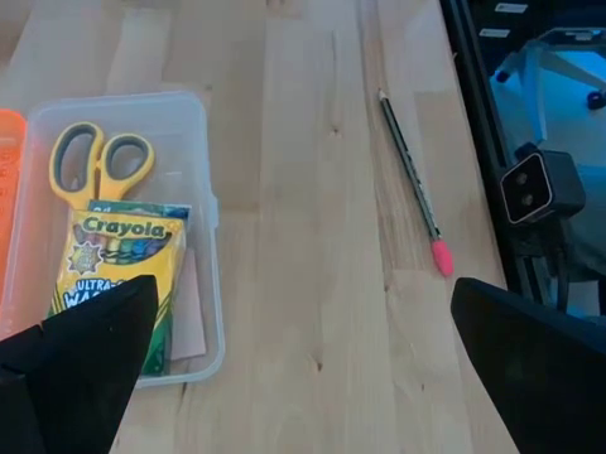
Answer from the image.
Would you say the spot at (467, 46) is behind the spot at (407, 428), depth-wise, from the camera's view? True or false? True.
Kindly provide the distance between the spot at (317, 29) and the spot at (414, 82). 4.5 inches.
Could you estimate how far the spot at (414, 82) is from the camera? 16.0 inches.
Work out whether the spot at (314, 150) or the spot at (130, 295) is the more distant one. The spot at (314, 150).
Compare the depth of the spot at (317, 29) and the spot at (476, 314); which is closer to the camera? The spot at (476, 314).
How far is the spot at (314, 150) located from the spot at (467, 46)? 8.7 inches.
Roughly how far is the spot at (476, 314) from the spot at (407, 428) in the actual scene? 8.0 inches.
